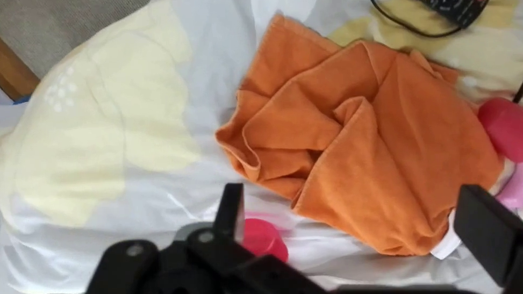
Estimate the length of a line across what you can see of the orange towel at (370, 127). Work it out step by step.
Real size: about 28.3 cm
Edge pixels: (323, 222), (409, 51)
Apparent size = sqrt((409 - 323)^2 + (222 - 51)^2) = 191 px
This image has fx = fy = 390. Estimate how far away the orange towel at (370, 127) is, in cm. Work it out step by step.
Distance = focal length * real size / apparent size = 390 * 28.3 / 191 = 57.8 cm
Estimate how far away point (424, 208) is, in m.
0.54
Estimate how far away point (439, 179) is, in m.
0.54
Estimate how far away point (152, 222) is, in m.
0.62
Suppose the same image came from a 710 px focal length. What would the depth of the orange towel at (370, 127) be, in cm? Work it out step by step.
Distance = focal length * real size / apparent size = 710 * 28.3 / 191 = 105.2 cm
